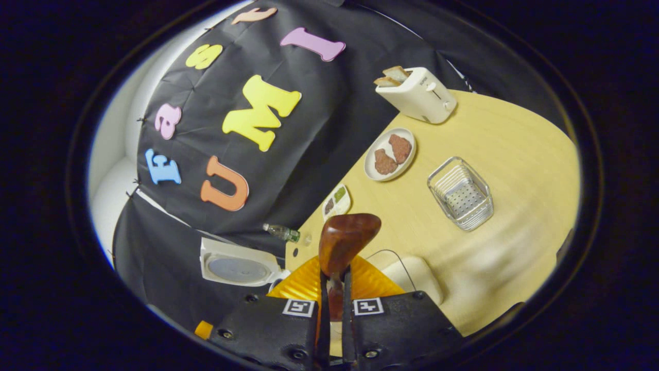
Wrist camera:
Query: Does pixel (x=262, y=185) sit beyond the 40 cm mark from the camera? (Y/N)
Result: Y
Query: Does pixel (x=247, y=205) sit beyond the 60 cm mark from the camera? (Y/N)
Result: Y
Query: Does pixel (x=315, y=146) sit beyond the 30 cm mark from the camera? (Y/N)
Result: Y
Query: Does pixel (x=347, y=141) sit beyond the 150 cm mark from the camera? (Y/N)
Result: N
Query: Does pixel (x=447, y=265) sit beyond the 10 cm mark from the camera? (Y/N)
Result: Y
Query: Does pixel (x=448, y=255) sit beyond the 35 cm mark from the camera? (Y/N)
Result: N
